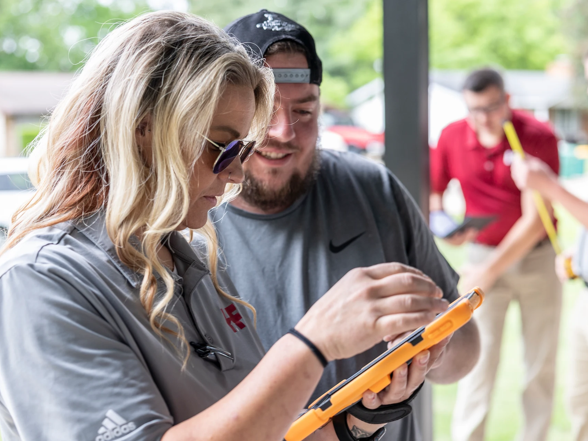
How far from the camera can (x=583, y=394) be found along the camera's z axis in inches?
108

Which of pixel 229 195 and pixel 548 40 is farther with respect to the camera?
pixel 548 40

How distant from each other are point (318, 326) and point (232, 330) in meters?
0.28

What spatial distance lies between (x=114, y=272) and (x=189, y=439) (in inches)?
9.6

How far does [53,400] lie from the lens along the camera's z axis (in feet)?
2.24

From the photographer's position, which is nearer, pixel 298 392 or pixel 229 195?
pixel 298 392

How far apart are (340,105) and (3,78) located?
25.0 feet

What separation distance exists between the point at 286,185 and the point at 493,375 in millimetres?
2215

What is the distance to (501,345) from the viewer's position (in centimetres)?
314

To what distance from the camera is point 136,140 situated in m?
0.82

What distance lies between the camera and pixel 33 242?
0.76 metres

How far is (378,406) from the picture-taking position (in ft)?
3.30

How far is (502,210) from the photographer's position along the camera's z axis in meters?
3.25

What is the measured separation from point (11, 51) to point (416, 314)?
10926 millimetres

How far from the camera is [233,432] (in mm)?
709

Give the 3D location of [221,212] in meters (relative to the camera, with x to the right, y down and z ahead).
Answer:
(-0.17, -0.02, 1.40)

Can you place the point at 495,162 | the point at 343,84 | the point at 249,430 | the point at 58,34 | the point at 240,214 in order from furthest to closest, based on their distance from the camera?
the point at 343,84 > the point at 58,34 > the point at 495,162 > the point at 240,214 > the point at 249,430

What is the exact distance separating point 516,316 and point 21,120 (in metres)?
6.95

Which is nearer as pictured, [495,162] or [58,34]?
[495,162]

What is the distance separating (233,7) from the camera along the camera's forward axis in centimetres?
944

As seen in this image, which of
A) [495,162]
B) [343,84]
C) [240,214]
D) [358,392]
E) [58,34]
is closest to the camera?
[358,392]

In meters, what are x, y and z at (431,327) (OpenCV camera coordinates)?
(0.19, 0.15, 0.84)

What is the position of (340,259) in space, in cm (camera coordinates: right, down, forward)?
(10, 9, 132)
